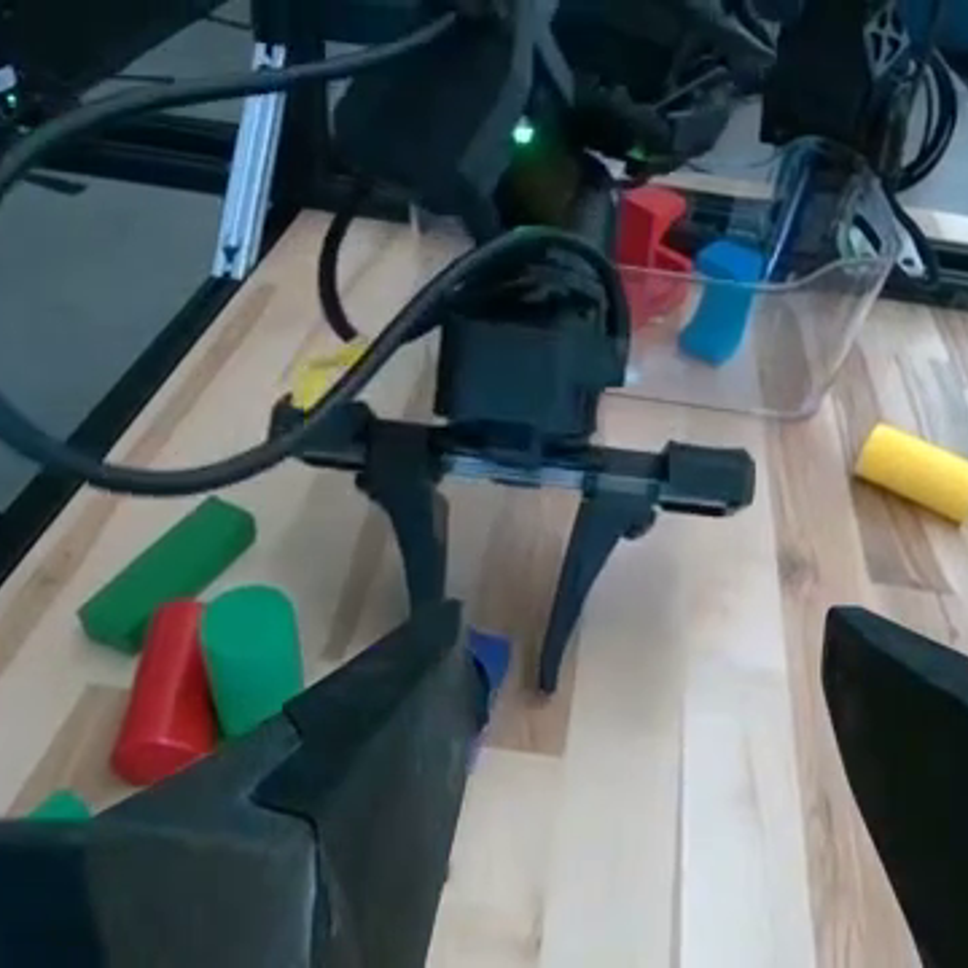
- how far left-right is the yellow cylinder at <904, 466> relative to the hand
- right by 0.153 metres
- Figure out the distance from the fingertips to the small blue block at <713, 334>.
- 0.365 metres
- If the end effector travels 0.5 metres straight along where it's pointed, does it stop short of the yellow cylinder at <904, 466>? (Y/N)
- N
